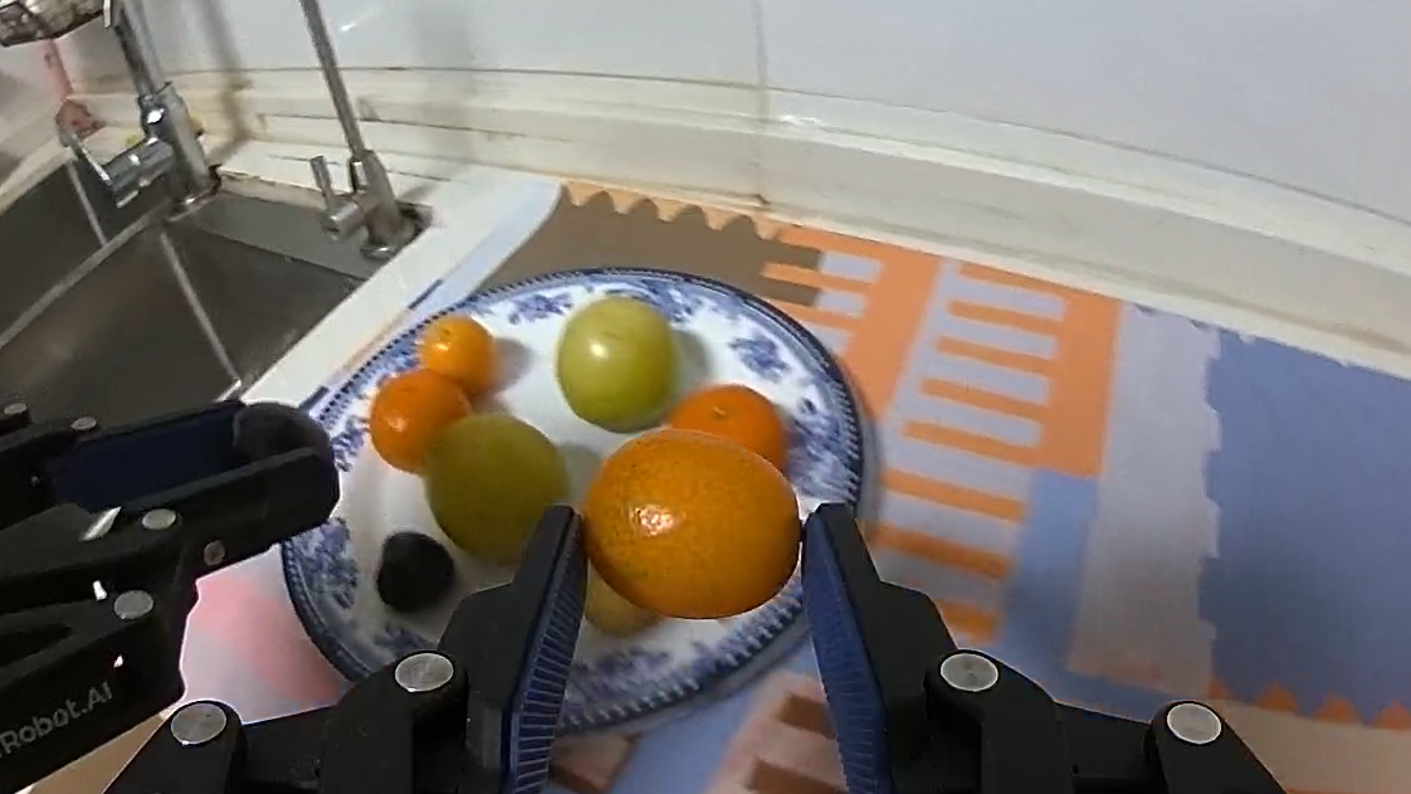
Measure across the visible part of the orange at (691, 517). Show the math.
Actual size ≈ 3.0 cm
Edges: (691, 432), (691, 617)
Size in the image = 617 - 432 = 185 px
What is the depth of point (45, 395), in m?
0.38
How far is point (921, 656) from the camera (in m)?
0.07
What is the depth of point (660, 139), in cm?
41.9
